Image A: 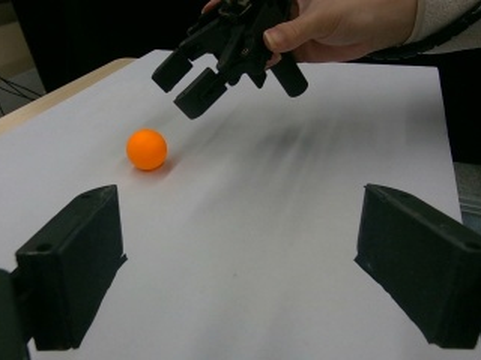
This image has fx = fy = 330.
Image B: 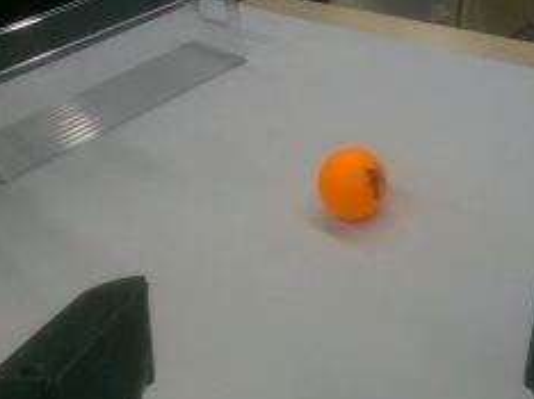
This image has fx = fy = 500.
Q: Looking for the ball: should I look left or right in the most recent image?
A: right
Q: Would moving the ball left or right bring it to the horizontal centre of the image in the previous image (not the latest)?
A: right
